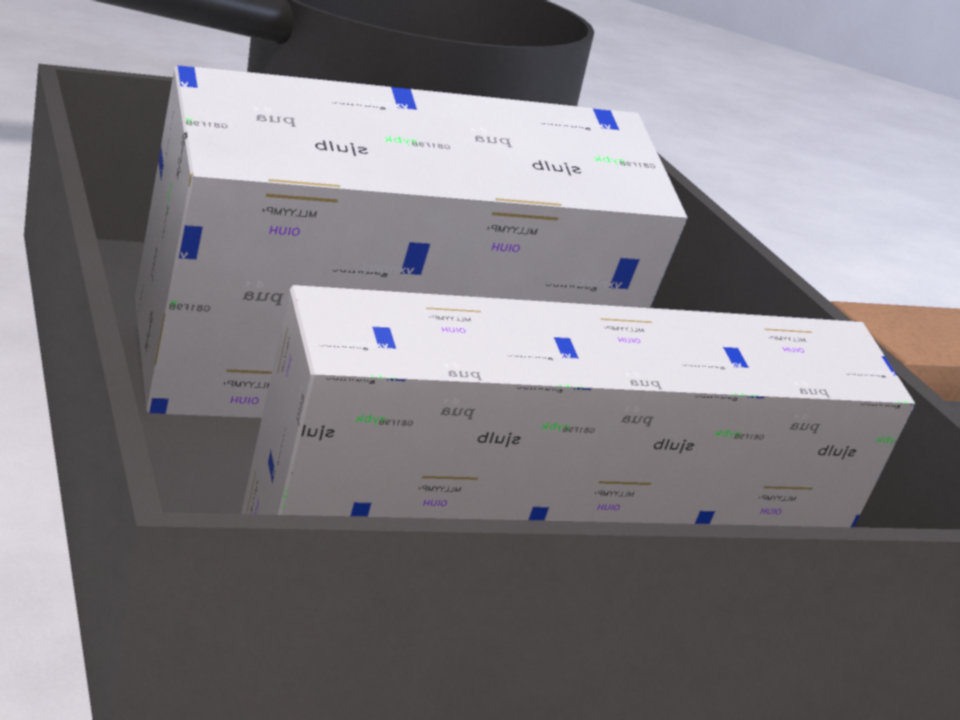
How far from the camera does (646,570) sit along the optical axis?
43.4cm

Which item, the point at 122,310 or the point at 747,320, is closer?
the point at 747,320

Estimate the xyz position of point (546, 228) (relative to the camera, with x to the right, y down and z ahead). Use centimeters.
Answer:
(2.2, -4.4, 58.6)

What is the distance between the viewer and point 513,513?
19.24 inches

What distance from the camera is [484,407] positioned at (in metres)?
0.462

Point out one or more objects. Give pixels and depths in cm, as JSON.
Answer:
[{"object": "box", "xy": [377, 215], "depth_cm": 56.7}]

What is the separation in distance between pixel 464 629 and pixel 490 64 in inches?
17.13

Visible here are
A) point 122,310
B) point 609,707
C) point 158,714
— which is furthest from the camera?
point 122,310

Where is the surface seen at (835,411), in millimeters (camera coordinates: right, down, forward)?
(99, 14, 493)

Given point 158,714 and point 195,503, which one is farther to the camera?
point 195,503

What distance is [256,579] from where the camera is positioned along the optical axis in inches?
15.89

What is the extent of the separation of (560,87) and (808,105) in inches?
17.99

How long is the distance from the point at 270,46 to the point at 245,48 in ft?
0.926

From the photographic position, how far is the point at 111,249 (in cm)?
74.2

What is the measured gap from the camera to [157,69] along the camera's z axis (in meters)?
1.030

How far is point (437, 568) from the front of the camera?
0.416 meters

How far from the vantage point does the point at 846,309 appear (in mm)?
785

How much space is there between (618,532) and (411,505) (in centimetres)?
7.2
